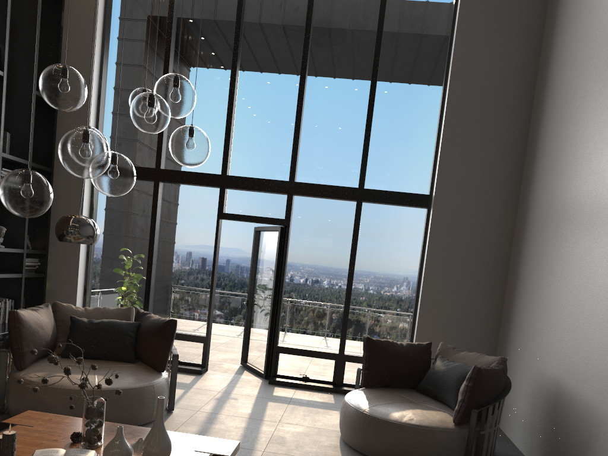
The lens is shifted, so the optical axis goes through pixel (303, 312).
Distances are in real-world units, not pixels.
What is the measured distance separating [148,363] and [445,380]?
2.75 meters

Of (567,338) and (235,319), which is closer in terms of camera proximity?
(567,338)

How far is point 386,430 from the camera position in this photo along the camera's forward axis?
4.16 meters

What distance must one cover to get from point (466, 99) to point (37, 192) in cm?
501

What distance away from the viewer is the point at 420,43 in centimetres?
620

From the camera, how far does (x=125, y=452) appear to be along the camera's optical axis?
2685 millimetres

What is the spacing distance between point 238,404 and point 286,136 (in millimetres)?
3339

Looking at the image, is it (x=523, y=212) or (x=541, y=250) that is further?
(x=523, y=212)

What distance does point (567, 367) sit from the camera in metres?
4.10

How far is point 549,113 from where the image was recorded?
17.3ft

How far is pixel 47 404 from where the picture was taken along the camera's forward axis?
13.3 feet

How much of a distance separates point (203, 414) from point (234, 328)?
6.27 meters

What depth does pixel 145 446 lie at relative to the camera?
2.70 meters

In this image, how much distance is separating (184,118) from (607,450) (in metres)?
5.79

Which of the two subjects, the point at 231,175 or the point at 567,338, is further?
the point at 231,175

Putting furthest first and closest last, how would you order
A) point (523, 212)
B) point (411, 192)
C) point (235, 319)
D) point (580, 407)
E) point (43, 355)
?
point (235, 319) > point (411, 192) > point (523, 212) > point (43, 355) > point (580, 407)

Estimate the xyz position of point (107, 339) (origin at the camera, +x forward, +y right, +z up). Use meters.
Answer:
(4.91, -1.86, -0.25)

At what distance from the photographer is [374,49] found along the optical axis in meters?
6.16

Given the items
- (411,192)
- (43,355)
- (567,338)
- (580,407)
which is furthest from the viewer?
(411,192)

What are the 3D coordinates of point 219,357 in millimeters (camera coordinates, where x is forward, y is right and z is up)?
(7831, -1266, -671)

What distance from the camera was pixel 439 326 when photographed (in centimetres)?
618

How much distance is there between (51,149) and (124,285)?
1.89 m

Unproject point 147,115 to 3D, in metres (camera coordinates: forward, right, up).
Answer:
(2.40, -0.72, 0.91)
